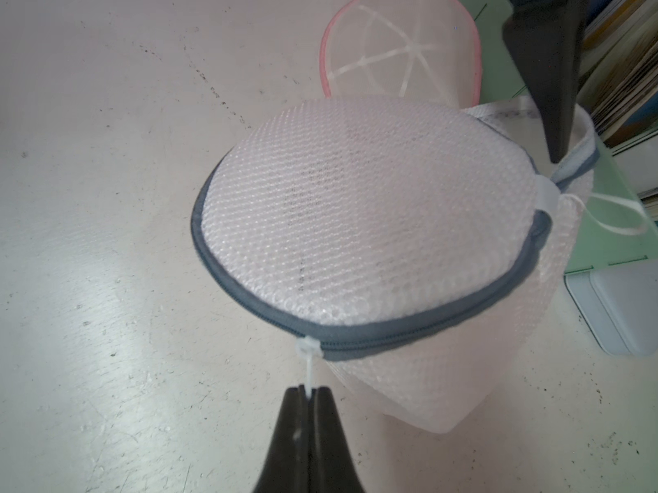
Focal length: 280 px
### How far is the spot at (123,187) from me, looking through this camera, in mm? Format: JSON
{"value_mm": 216}

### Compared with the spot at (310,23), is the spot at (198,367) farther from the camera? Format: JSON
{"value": false}

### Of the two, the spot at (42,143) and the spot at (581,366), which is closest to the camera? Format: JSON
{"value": "spot at (42,143)"}

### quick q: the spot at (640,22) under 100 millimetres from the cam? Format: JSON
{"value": false}

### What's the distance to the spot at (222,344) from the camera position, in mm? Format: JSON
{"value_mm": 206}

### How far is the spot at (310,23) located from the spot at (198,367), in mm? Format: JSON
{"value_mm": 348}

